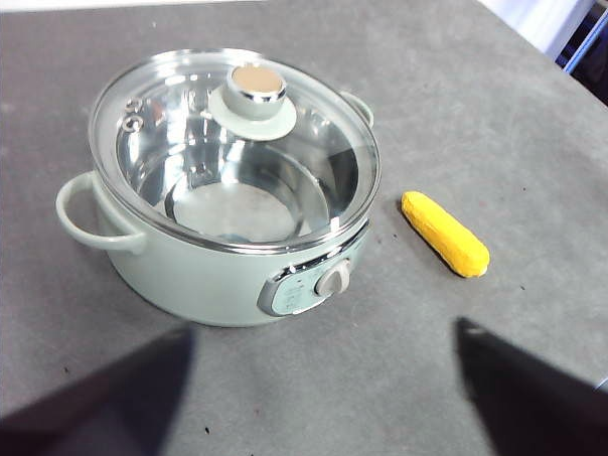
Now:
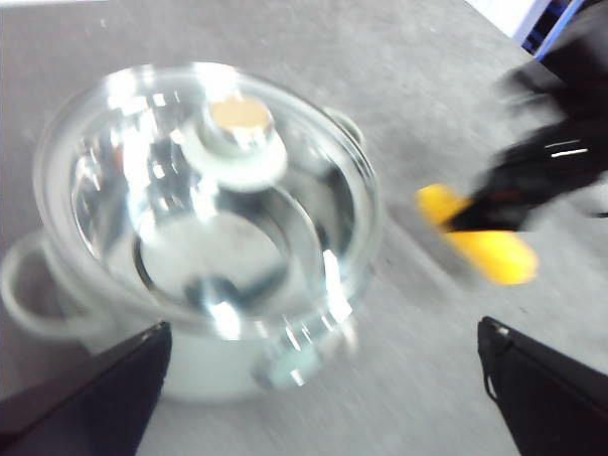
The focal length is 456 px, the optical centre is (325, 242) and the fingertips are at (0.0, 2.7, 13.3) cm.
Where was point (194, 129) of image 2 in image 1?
[219, 92]
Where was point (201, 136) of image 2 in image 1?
[224, 96]
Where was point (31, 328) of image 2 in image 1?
[80, 236]
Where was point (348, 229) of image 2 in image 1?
[351, 190]
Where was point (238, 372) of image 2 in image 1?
[247, 294]
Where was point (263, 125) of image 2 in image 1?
[277, 91]
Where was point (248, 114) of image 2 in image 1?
[264, 81]
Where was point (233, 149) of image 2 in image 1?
[248, 103]
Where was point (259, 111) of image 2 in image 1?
[274, 79]
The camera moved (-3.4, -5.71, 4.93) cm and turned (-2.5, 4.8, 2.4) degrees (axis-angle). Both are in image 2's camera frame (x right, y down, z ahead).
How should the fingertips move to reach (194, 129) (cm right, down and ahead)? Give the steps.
Match in image 1: (219, 92)
Lens distortion: small
With the camera's turn undone = (219, 92) rotated by (2.5, -4.8, -2.4) degrees = (169, 71)
Shift in y = 71 - 129 = -58 px
Pixels from centre = 71 - 242 = -171 px
Depth = (focal length · move down - pixels from centre · move ahead) / shift = (456 · (-5.71) - (-171) · 4.93) / (-58) = (-2603.76 - (-843.03)) / (-58) = -1760.73 / (-58) = 30.4 cm
Right of the camera = (x - centre x) · depth / focal length = (194 - 325) · 30.4 / 456 = -8.7 cm
Down from the camera = (y - centre y) · depth / focal length = (129 - 242) · 30.4 / 456 = -7.5 cm
Offset = (right, down, depth) - fingertips = (-8.7, -7.5, 30.4) - (0.0, 2.7, 13.3) = (-8.7, -10.2, 17.1) cm
Between the fingers? no
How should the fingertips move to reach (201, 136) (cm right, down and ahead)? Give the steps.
Match in image 1: (224, 96)
Lens distortion: small
With the camera's turn undone = (224, 96) rotated by (2.5, -4.8, -2.4) degrees = (174, 75)
Shift in y = 75 - 136 = -61 px
Pixels from centre = 75 - 242 = -167 px
Depth = (focal length · move down - pixels from centre · move ahead) / shift = (456 · (-5.71) - (-167) · 4.93) / (-61) = (-2603.76 - (-823.31)) / (-61) = -1780.45 / (-61) = 29.2 cm
Right of the camera = (x - centre x) · depth / focal length = (201 - 325) · 29.2 / 456 = -7.9 cm
Down from the camera = (y - centre y) · depth / focal length = (136 - 242) · 29.2 / 456 = -6.8 cm
Offset = (right, down, depth) - fingertips = (-7.9, -6.8, 29.2) - (0.0, 2.7, 13.3) = (-7.9, -9.5, 15.9) cm
Between the fingers? no
